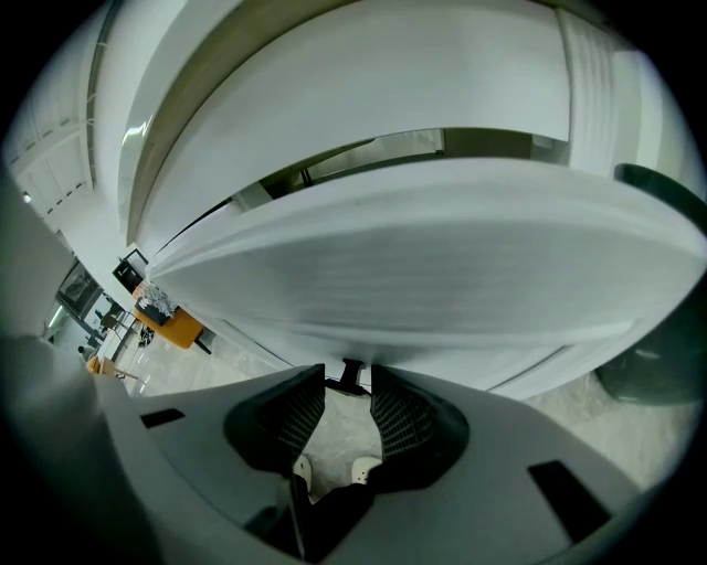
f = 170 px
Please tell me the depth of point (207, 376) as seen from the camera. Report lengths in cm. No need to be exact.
75 centimeters
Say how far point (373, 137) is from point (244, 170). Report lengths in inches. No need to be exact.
4 inches
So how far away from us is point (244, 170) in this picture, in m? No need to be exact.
0.11 meters
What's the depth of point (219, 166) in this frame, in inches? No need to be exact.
4 inches
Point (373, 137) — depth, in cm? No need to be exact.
8 centimeters
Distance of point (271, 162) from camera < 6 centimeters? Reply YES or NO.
NO
